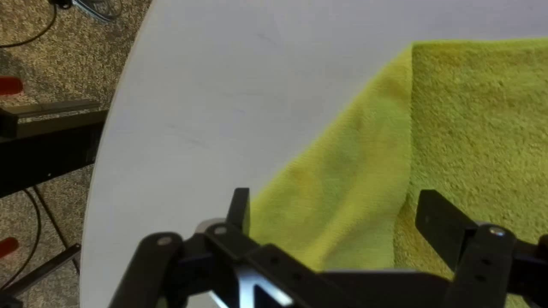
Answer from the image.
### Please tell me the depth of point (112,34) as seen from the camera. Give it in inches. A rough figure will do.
40in

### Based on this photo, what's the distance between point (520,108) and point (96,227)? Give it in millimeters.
338mm

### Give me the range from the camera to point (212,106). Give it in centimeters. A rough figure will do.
23cm

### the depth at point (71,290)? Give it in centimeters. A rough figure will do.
135cm

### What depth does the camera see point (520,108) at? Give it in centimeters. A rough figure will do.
20cm

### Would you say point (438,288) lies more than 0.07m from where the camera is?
yes

